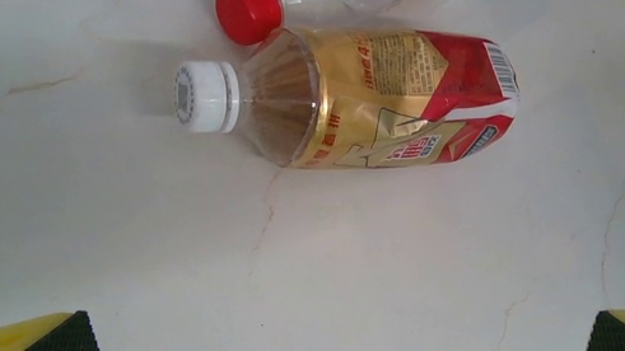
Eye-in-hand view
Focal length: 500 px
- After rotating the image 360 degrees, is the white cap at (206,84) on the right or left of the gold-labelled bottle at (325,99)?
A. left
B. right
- A.
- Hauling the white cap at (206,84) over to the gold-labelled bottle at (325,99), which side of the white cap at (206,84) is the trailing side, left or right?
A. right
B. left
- B.
